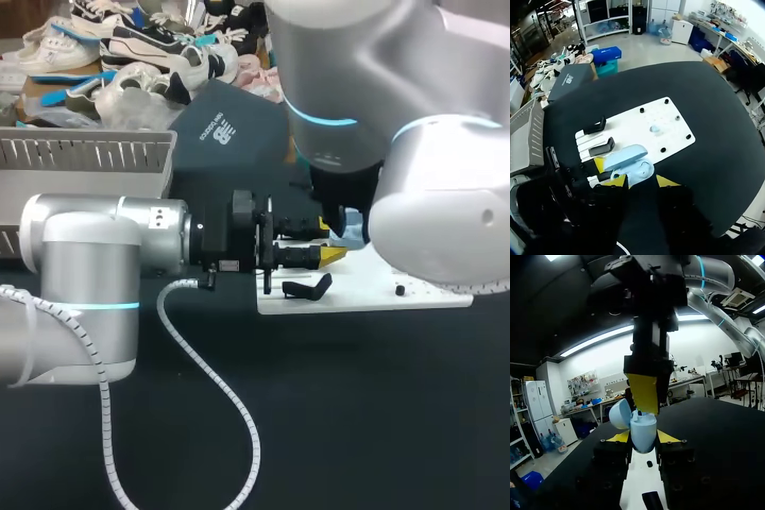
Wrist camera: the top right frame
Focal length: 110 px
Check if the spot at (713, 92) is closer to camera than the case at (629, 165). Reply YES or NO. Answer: NO
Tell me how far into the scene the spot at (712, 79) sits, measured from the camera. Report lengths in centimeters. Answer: approx. 39 cm
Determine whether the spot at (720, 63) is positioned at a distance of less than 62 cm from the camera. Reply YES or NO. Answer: NO
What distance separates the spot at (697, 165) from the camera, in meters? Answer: approx. 0.26 m
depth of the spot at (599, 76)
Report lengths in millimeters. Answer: approx. 1046 mm
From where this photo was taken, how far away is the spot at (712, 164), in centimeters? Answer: approx. 26 cm
